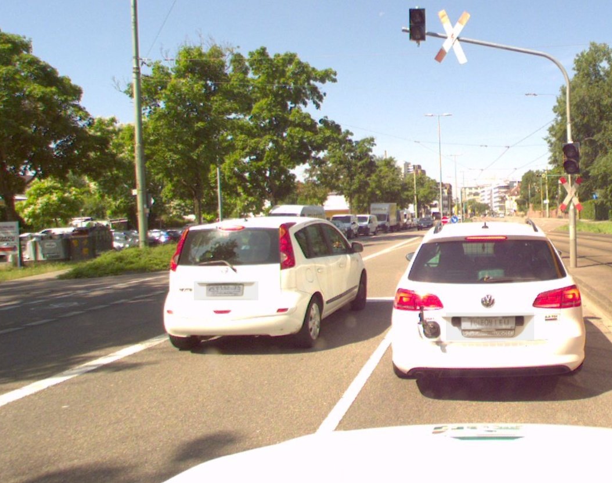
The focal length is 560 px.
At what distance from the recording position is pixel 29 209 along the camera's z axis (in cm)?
5673

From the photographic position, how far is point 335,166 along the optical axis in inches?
1872

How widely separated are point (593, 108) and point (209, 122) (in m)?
39.0

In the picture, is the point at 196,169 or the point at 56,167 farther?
the point at 56,167

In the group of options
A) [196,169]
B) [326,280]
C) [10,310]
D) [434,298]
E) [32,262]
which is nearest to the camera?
[434,298]

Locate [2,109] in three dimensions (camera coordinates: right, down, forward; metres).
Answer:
(-11.21, -5.23, 26.31)

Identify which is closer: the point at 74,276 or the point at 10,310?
the point at 10,310

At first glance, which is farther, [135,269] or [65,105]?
[65,105]

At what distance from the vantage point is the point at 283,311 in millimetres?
6459

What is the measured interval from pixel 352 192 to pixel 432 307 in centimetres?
5237

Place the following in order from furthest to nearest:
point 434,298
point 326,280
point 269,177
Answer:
1. point 269,177
2. point 326,280
3. point 434,298

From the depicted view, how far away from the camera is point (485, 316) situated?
4375 millimetres

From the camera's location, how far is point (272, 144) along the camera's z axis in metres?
32.4

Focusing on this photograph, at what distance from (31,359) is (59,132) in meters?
22.4

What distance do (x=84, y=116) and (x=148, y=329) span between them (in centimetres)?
2006

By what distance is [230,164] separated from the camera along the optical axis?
1286 inches

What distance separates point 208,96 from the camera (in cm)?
2850

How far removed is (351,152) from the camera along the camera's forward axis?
57046 mm

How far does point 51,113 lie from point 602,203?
174 ft

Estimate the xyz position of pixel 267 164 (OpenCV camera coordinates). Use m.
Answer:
(-1.79, -4.51, 35.19)

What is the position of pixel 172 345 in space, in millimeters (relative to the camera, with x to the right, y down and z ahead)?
(-1360, 1145, 7154)

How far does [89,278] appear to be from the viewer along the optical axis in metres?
22.2

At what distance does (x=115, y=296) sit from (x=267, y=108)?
69.5 ft
